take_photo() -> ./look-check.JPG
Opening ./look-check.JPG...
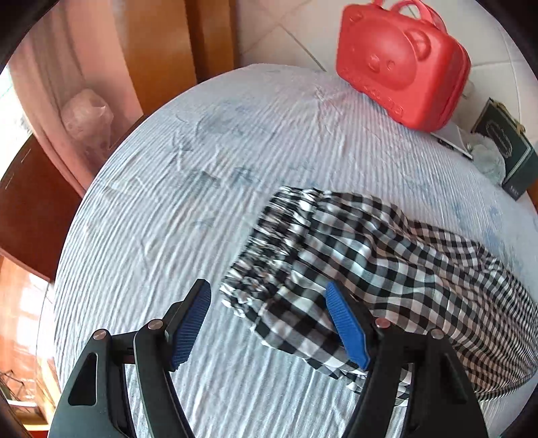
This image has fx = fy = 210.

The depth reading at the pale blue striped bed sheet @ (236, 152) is 26 centimeters.
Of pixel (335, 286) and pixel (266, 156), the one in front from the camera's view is pixel (335, 286).
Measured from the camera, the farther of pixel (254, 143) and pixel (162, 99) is pixel (162, 99).
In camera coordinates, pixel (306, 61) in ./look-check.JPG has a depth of 53 centimeters.
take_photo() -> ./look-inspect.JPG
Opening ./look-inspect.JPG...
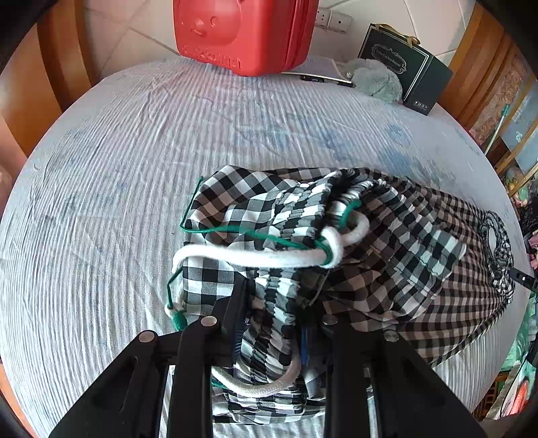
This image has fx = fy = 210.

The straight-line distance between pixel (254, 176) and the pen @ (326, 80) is 35 centimeters.
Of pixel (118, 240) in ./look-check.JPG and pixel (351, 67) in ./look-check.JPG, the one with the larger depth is pixel (351, 67) in ./look-check.JPG.
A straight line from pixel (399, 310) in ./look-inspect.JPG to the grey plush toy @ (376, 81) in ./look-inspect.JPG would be 46 centimeters long.
